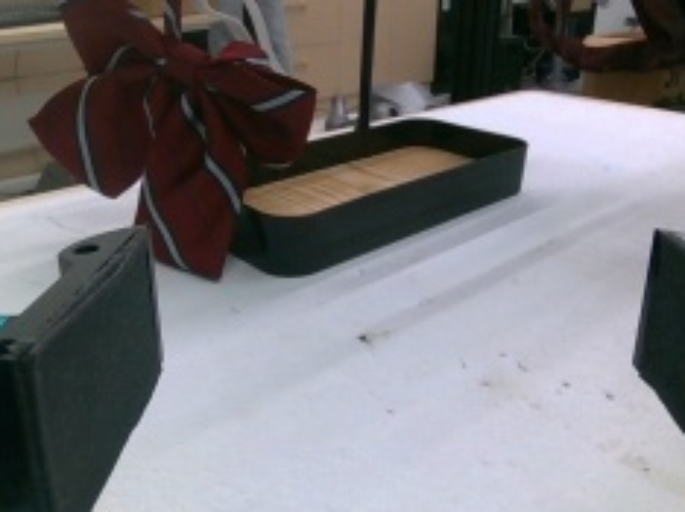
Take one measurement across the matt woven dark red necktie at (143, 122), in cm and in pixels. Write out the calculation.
Real span: about 10.0 cm
Opposite edges: (78, 177), (241, 43)
Span in the image = sqrt((241 - 78)^2 + (177 - 43)^2) = 211 px
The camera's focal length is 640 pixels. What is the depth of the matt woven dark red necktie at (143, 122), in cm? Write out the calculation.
Depth = focal length * real span / span in the image = 640 * 10.0 / 211 = 30.3 cm
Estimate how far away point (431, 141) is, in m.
0.453
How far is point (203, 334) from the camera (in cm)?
25.0
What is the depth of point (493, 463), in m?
0.186
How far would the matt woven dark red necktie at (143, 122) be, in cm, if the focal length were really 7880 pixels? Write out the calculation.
Depth = focal length * real span / span in the image = 7880 * 10.0 / 211 = 373.5 cm
